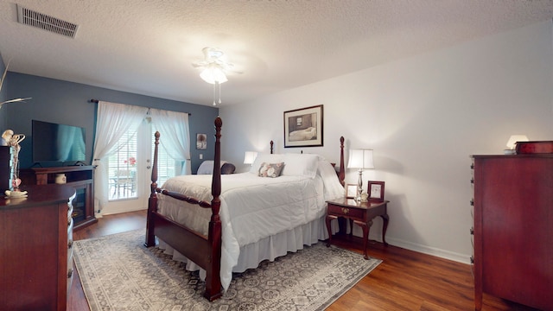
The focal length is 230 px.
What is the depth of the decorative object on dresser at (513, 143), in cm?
219.1
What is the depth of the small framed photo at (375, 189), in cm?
311.1
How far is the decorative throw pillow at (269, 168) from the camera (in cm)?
343.0
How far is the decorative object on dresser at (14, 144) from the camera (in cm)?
147.6
